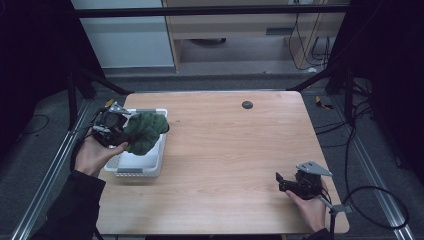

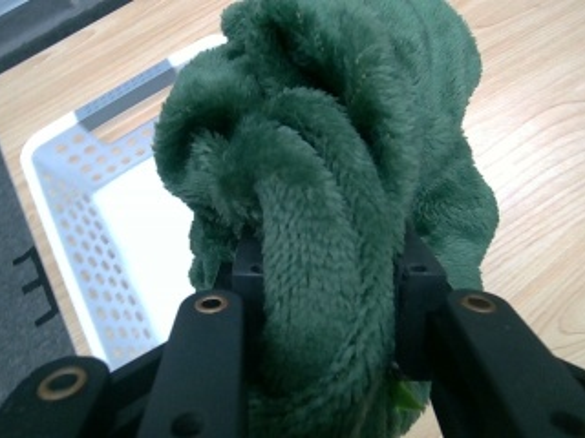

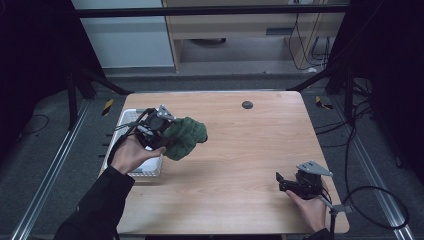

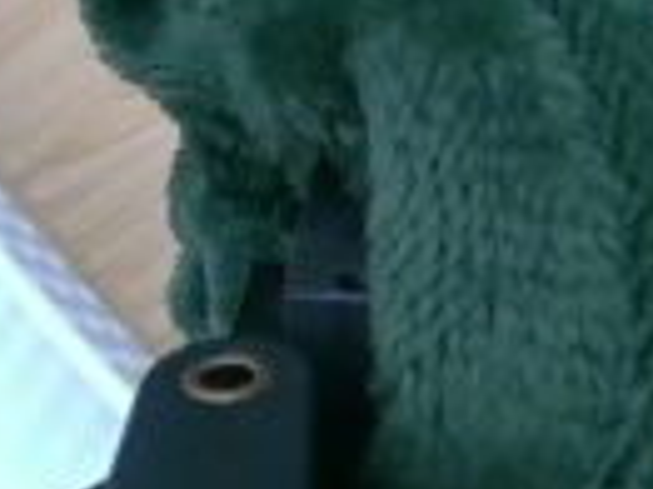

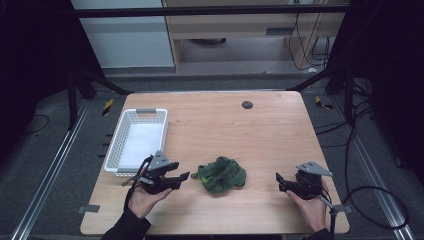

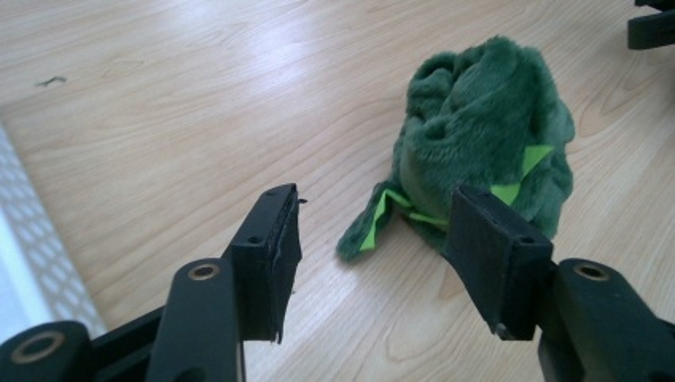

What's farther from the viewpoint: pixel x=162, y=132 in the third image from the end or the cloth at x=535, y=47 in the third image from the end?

pixel x=162, y=132 in the third image from the end

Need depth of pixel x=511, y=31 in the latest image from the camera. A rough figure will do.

about 34 cm

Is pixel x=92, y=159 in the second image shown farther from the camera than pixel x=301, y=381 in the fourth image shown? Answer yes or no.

yes

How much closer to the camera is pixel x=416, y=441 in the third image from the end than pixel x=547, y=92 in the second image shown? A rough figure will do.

26 cm

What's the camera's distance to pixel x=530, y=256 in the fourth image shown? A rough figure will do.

about 7 cm

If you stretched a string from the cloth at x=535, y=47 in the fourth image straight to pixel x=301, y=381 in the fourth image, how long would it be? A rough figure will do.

about 3 cm

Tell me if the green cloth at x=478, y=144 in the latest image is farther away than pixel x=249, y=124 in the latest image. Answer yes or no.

no

